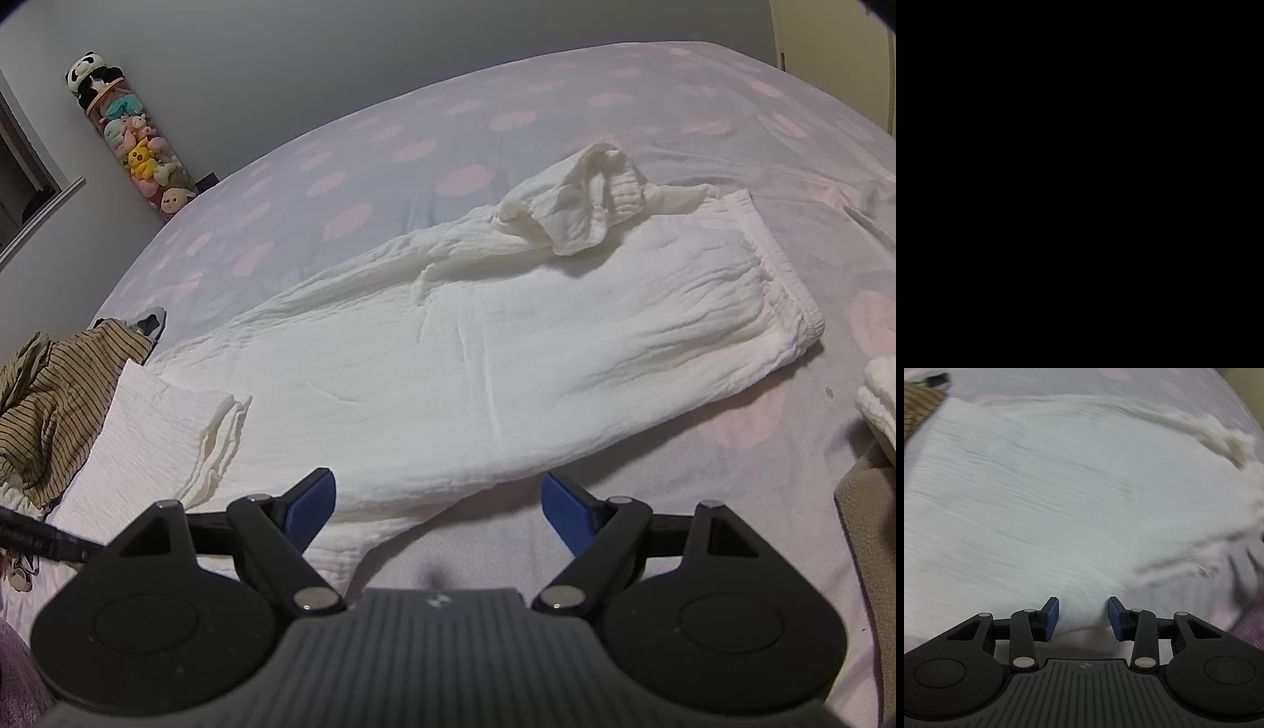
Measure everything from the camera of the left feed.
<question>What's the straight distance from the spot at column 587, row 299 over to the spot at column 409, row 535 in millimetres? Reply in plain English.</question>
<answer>Between the spot at column 587, row 299 and the spot at column 409, row 535, the distance is 178 mm.</answer>
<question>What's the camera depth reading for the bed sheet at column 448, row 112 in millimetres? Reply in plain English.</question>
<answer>In camera coordinates, the bed sheet at column 448, row 112 has a depth of 651 mm.</answer>
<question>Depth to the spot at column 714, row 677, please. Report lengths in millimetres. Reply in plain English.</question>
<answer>From the viewpoint of this photo, the spot at column 714, row 677 is 34 mm away.</answer>
